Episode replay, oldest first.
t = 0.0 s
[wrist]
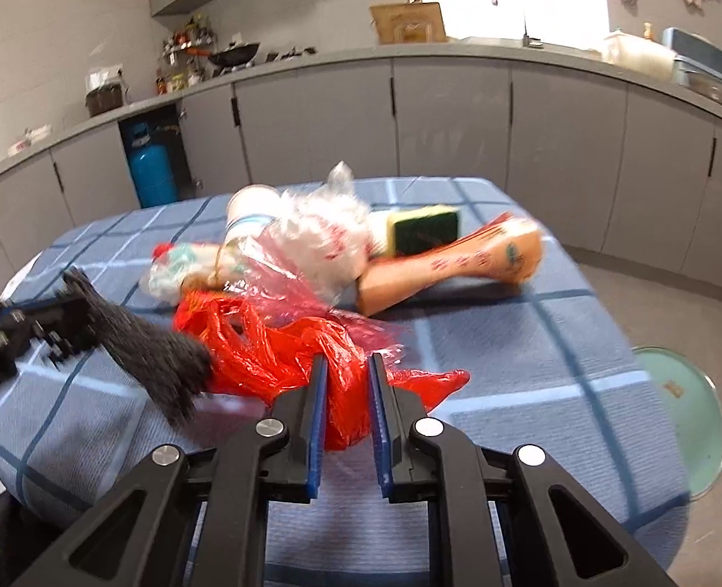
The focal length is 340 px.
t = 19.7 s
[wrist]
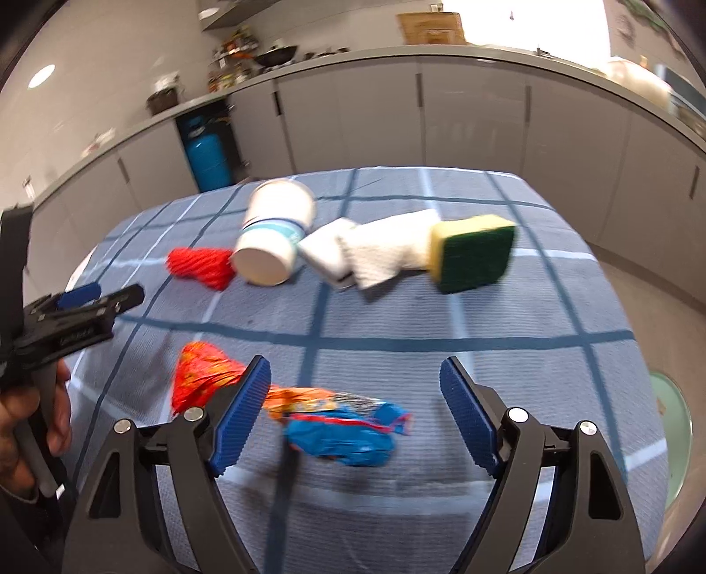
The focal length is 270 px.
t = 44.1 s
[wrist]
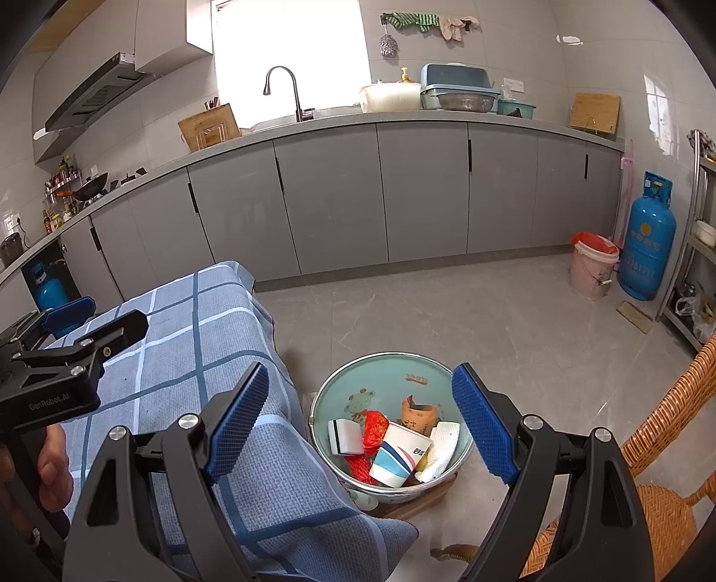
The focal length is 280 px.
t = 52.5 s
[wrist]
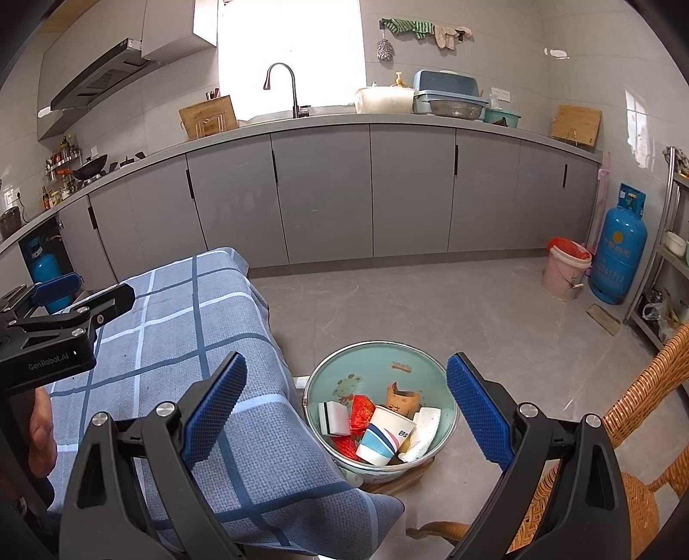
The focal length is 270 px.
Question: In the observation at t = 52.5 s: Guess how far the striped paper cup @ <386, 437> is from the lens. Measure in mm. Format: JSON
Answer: {"estimate_mm": 335}

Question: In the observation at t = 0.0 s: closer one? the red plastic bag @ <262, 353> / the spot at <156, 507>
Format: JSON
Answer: {"estimate": "spot at <156, 507>"}

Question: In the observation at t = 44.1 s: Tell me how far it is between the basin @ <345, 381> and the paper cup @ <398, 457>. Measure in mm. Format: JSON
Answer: {"estimate_mm": 143}

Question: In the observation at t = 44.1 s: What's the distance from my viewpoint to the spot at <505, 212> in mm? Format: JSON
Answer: {"estimate_mm": 1194}

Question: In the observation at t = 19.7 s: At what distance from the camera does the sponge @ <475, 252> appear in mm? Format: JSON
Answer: {"estimate_mm": 182}

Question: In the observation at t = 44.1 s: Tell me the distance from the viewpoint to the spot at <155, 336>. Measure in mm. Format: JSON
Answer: {"estimate_mm": 349}

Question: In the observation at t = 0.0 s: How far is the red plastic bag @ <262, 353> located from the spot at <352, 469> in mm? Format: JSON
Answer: {"estimate_mm": 84}

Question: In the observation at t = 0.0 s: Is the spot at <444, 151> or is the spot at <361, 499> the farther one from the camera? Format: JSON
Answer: {"estimate": "spot at <444, 151>"}

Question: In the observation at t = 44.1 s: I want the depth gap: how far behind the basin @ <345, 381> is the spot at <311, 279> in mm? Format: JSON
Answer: {"estimate_mm": 942}

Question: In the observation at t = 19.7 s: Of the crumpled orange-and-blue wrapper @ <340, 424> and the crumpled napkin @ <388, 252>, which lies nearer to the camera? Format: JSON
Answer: {"estimate": "crumpled orange-and-blue wrapper"}

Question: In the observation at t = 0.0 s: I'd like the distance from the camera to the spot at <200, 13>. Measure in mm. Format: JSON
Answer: {"estimate_mm": 1611}

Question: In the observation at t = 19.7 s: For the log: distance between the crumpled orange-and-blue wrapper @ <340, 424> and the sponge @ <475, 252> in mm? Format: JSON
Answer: {"estimate_mm": 145}

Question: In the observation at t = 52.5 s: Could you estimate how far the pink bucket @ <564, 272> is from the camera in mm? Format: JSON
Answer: {"estimate_mm": 963}

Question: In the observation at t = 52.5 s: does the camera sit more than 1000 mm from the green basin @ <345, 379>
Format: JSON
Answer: {"estimate": false}

